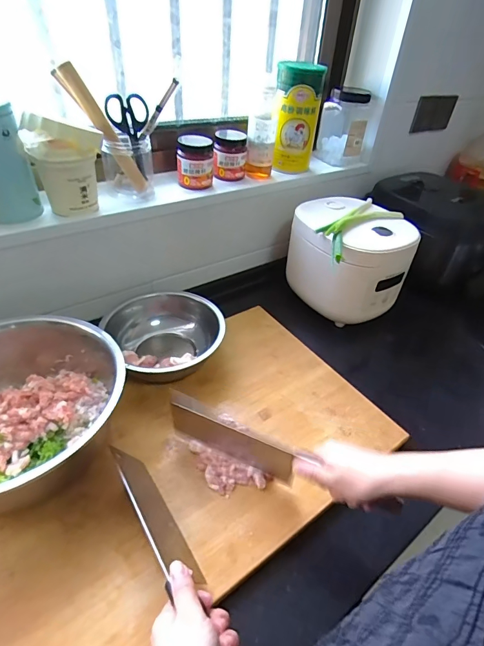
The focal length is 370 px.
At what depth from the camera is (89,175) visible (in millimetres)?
582

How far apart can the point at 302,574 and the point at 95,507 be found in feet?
0.851

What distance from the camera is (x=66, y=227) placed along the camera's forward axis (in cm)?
61.3

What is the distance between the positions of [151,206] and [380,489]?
555mm

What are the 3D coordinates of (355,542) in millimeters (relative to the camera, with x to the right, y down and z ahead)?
(140, 268, 459)

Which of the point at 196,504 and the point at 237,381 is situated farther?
the point at 237,381

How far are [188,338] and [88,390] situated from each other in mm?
203

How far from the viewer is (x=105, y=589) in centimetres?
41.1

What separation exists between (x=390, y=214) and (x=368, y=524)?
56.8cm

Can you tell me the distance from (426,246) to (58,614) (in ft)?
2.818

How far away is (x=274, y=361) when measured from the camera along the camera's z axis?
67.6cm

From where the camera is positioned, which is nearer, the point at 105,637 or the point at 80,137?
the point at 105,637

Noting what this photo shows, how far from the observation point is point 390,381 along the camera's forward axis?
0.792 m

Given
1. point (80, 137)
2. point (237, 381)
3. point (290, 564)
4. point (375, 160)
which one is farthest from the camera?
point (375, 160)

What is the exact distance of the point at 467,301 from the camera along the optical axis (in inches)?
34.97

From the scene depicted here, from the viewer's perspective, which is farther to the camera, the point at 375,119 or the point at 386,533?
the point at 375,119

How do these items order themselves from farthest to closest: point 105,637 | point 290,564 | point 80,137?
1. point 80,137
2. point 290,564
3. point 105,637

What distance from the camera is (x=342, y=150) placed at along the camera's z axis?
0.843 meters

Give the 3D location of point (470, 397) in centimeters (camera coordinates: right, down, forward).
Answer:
(46.4, 15.0, 73.8)

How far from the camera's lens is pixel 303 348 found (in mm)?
706

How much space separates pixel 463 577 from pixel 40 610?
0.411 meters

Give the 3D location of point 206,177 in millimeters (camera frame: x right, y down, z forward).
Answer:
(-67, -280, 705)

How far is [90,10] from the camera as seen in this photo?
641 mm
